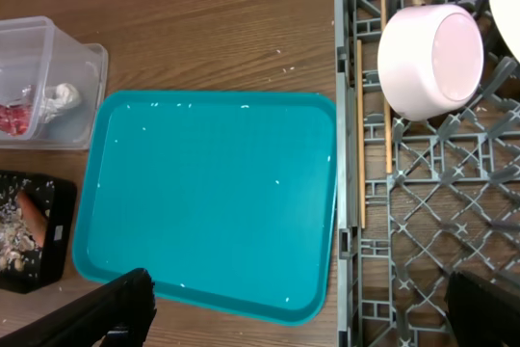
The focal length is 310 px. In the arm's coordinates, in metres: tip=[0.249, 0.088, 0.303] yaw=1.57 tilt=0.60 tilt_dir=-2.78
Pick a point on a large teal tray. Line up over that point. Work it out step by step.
Large teal tray: at (208, 200)
Spot straight below the gripper: (359, 230)
Offset right in the picture ≈ -0.217 m
Offset up in the picture ≈ 0.037 m
Picture right, in the arm's axes = (cos(yaw), sin(yaw)) = (cos(1.57), sin(1.57)) = (0.001, 1.000)
Picture up, in the arm's axes = (-sin(yaw), cos(yaw)) = (-1.000, 0.001)
Move = offset right × picture right + offset up × picture up = -0.217 × (0.001, 1.000) + 0.037 × (-1.000, 0.001) = (-0.037, -0.217) m
Target = tip + move = (0.249, 0.088) + (-0.037, -0.217) = (0.212, -0.129) m
Length of the move = √((-0.037)² + (-0.217)²) = 0.220 m
Already lined up (within 0.02 m)? 0.220 ≥ 0.02, so no
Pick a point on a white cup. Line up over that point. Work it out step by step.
White cup: at (430, 48)
Spot straight below the gripper: (359, 230)
Offset right in the picture ≈ 0.073 m
Offset up in the picture ≈ 0.166 m
Picture right, in the arm's axes = (cos(yaw), sin(yaw)) = (cos(1.57), sin(1.57)) = (0.001, 1.000)
Picture up, in the arm's axes = (-sin(yaw), cos(yaw)) = (-1.000, 0.001)
Move = offset right × picture right + offset up × picture up = 0.073 × (0.001, 1.000) + 0.166 × (-1.000, 0.001) = (-0.166, 0.073) m
Target = tip + move = (0.249, 0.088) + (-0.166, 0.073) = (0.083, 0.161) m
Length of the move = √((-0.166)² + 0.073²) = 0.181 m
Already lined up (within 0.02 m)? 0.181 ≥ 0.02, so no
